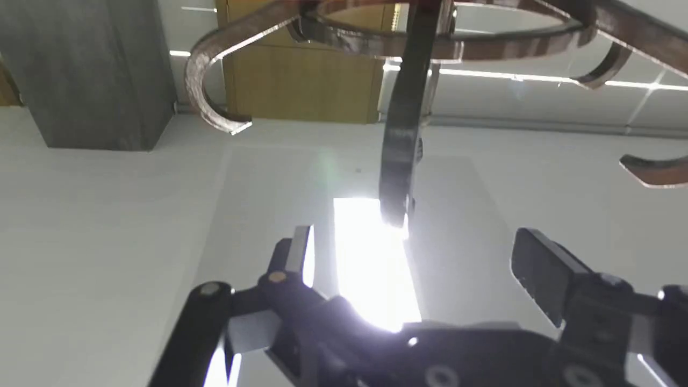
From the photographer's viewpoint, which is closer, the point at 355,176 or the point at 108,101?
the point at 355,176

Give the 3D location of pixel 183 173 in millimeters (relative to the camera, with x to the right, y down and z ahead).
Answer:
(-875, -111, 2071)

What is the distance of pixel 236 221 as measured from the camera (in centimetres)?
119.4

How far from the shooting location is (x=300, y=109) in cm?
260.1

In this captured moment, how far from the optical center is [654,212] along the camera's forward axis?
216.7cm

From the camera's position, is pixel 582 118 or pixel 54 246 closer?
pixel 54 246

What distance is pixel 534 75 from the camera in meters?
2.660

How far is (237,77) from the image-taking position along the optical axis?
7.961 feet

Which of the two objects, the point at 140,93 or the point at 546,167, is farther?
the point at 546,167

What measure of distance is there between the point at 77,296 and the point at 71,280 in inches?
3.85

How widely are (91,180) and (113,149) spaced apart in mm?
313

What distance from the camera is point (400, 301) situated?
1.005 metres

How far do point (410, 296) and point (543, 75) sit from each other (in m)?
2.375

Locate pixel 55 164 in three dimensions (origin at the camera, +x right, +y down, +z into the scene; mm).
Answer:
(-1566, -157, 2034)

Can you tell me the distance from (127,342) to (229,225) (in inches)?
23.36

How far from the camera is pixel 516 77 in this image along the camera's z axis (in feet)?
8.637

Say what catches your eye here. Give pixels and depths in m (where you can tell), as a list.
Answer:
- office ceiling (113, 231): 1.698 m
- coat-stand hook (400, 160)

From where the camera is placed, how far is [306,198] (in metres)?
1.314
